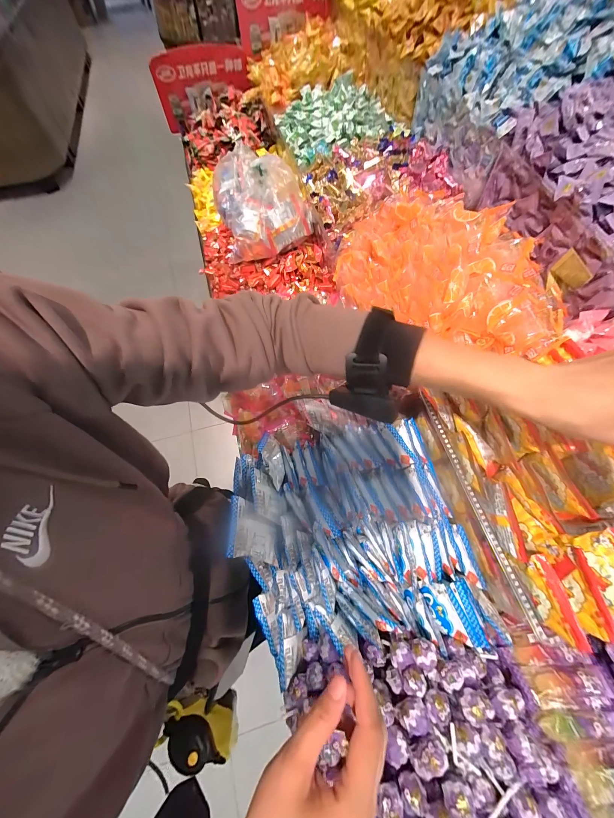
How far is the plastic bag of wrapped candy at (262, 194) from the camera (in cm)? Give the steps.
Edges: (240, 141), (279, 253)
Real size ~ 24.8 cm
Apparent size = sqrt((279 - 240)**2 + (253 - 141)**2) = 119 px
Focal length ~ 290 px
Distance from the camera = focal length * real size / apparent size = 290 * 24.8 / 119 = 60.4 cm
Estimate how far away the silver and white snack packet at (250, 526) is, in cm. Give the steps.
Edges: (233, 496), (276, 564)
Real size ~ 10.7 cm
Apparent size = sqrt((276 - 233)**2 + (564 - 496)**2) = 80 px
Distance from the camera = focal length * real size / apparent size = 290 * 10.7 / 80 = 38.8 cm
